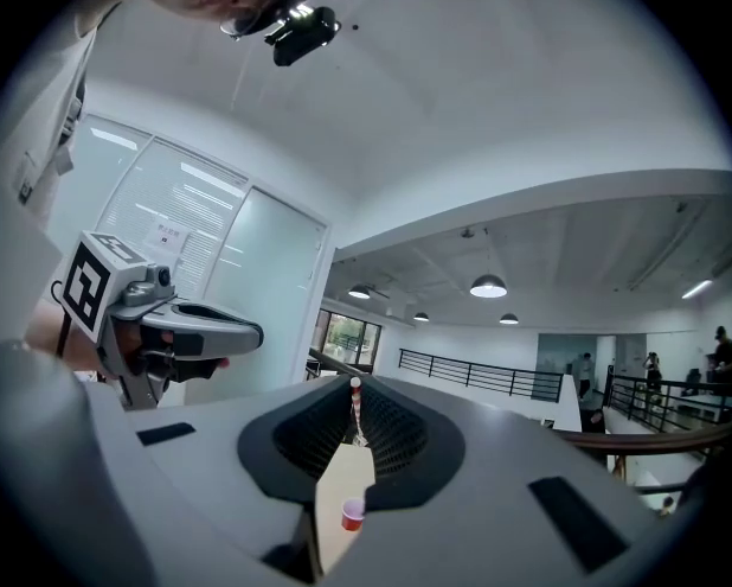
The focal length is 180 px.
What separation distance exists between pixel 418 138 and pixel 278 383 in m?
3.096

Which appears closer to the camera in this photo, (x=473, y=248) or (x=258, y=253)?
(x=258, y=253)

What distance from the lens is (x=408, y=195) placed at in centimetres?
147.4

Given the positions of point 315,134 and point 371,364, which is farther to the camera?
point 371,364

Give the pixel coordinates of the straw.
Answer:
(357,412)

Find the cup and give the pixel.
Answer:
(353,516)

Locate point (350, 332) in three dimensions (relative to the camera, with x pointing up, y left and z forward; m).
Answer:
(-1.495, 0.608, 6.718)

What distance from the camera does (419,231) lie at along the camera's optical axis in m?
1.401

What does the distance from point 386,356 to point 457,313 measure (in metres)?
3.241

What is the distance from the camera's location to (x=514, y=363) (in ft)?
15.088

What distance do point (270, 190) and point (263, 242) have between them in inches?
21.33

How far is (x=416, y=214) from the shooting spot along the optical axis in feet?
4.315

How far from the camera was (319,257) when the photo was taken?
1.904m

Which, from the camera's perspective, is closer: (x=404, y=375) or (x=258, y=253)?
(x=258, y=253)

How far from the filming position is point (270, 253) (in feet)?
5.159

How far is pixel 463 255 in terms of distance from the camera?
3.999 metres

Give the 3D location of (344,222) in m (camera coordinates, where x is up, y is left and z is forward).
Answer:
(0.867, 0.265, 2.084)

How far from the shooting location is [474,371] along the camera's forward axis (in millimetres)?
5395

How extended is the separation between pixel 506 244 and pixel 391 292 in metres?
2.983
